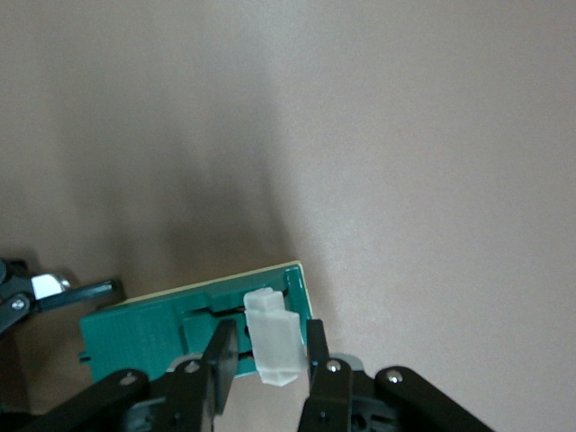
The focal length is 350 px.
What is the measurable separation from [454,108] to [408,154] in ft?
0.14

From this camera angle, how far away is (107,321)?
179 mm

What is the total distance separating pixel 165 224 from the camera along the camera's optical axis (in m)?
0.21

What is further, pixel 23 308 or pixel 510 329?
pixel 510 329

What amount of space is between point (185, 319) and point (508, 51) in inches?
9.97

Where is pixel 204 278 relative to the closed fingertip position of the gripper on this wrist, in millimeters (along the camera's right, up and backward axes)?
(-41, 23, -46)

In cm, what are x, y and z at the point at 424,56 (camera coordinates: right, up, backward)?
(8.4, 10.2, -21.8)

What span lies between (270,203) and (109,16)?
15.1 cm

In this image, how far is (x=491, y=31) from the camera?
8.66 inches

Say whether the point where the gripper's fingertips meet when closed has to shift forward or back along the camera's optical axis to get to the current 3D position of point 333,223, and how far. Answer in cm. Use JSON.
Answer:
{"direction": "forward", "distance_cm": 5.0}

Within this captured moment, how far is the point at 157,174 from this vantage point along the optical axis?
0.687 ft

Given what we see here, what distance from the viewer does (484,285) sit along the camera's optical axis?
21.7cm

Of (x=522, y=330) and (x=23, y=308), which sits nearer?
(x=23, y=308)

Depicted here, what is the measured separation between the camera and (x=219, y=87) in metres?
0.21

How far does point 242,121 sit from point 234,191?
4.3cm

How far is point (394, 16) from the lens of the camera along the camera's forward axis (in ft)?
0.71

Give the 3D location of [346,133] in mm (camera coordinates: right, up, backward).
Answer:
(34, 52, -215)

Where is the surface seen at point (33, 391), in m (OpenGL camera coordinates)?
(-0.152, -0.103, -0.204)

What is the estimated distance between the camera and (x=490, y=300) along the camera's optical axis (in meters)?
0.22

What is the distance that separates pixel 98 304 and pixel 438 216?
0.701 ft

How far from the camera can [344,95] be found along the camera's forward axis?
21.5cm

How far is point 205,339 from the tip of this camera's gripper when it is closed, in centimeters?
3.6

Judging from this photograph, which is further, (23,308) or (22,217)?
(22,217)

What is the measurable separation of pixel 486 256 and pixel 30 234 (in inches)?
10.97

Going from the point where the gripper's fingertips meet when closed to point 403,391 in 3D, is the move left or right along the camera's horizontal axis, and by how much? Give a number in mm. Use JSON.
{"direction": "right", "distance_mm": 44}
